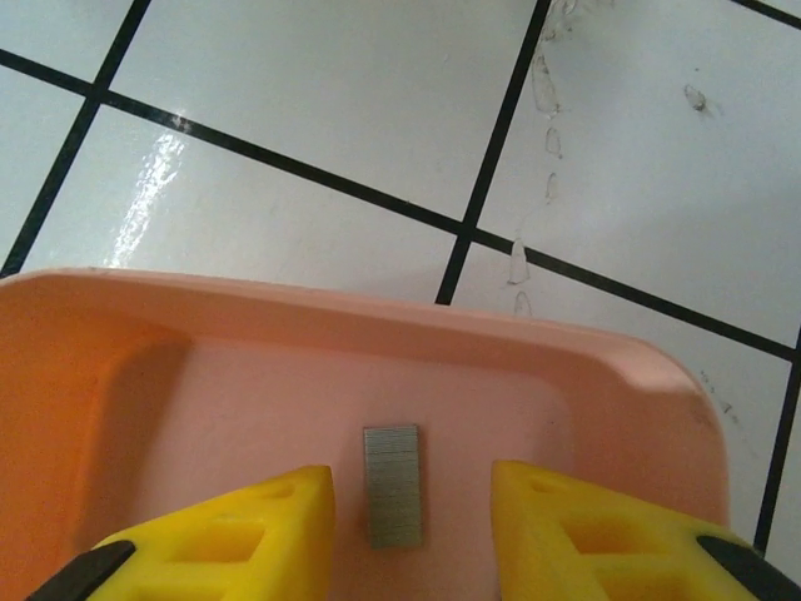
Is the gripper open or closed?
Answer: The gripper is open, with a gap between its fingers.
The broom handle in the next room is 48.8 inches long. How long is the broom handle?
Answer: 48.8 inches
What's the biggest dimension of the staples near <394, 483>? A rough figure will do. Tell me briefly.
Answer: Around 3 cm, longest side.
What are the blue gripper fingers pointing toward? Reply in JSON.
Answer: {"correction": "The gripper fingers are yellow, not blue", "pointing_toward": "the small grey ridged block"}
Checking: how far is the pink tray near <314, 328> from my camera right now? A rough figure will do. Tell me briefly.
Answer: Estimated at 10 cm.
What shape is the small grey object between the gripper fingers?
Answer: a narrow rectangle
